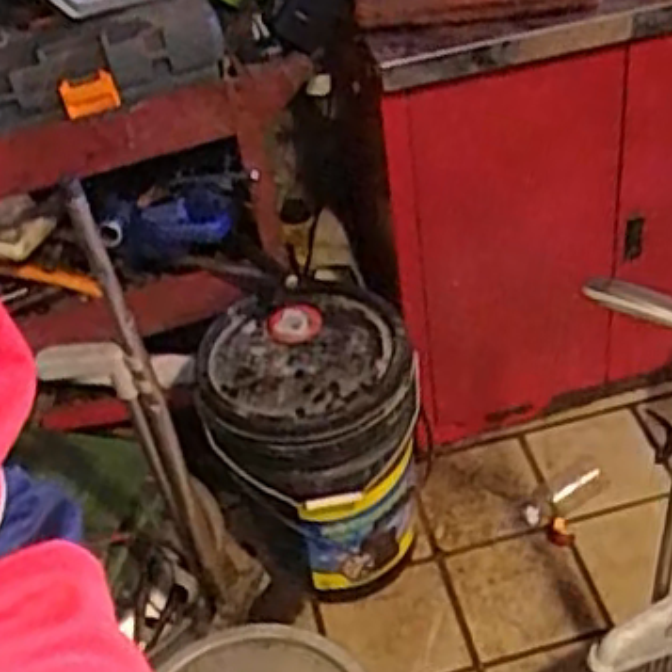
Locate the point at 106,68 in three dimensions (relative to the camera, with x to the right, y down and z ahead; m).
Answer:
(-0.306, -0.358, 1.485)

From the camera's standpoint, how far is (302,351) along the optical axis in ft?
5.255

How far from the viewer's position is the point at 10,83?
1.459 m

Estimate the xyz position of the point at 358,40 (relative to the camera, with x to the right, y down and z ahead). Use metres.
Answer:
(0.032, -0.414, 1.537)

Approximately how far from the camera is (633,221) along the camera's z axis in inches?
69.87

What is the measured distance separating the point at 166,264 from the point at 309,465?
0.421 meters

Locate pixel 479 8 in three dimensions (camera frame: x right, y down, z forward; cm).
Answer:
(20.0, -45.6, 152.1)

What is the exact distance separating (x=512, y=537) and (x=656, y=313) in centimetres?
89.4

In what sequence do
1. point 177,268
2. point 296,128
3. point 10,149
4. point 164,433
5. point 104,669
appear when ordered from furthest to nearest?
point 296,128 > point 177,268 > point 10,149 > point 164,433 > point 104,669

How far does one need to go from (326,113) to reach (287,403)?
583 mm

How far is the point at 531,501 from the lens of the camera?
186.9 cm

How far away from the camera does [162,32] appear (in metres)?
1.477

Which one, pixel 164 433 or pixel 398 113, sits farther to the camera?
pixel 398 113

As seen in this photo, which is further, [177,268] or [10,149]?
[177,268]

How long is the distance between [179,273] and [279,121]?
449 millimetres

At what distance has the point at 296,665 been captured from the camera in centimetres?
128.3

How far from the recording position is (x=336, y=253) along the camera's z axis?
1.919 meters

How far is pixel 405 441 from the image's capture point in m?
1.564

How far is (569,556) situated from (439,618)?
234mm

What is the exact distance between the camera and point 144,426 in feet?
3.981

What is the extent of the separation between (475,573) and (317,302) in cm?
52.2

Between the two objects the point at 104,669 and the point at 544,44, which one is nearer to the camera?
the point at 104,669

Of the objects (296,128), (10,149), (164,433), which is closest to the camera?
(164,433)
